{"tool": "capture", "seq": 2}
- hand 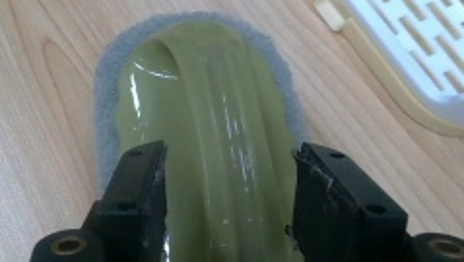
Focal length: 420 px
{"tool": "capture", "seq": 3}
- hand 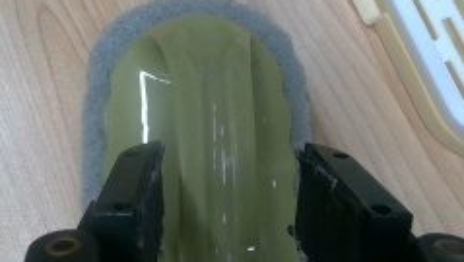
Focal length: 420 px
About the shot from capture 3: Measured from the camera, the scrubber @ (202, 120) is 117 millimetres away.
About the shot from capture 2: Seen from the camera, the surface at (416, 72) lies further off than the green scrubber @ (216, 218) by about 70 millimetres.
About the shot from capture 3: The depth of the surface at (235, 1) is 175 millimetres.
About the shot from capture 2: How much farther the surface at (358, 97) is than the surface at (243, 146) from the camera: 69 millimetres.
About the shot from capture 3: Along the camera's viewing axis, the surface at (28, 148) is 151 millimetres out.
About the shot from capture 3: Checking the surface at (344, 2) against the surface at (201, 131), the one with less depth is the surface at (201, 131).
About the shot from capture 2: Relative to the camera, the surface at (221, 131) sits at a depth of 130 millimetres.
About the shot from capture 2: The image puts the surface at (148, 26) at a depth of 164 millimetres.
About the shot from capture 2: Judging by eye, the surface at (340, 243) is 81 millimetres from the camera.
